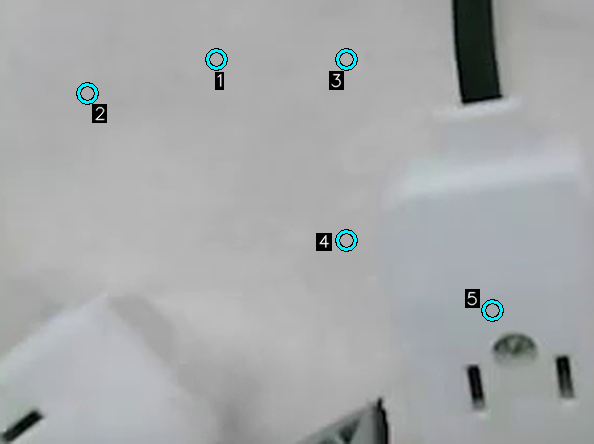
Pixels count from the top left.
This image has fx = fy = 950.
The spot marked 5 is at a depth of 14 centimeters.
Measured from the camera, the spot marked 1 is 14 centimeters away.
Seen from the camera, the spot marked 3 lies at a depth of 14 centimeters.
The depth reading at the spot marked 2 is 15 centimeters.
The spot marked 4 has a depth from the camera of 15 centimeters.
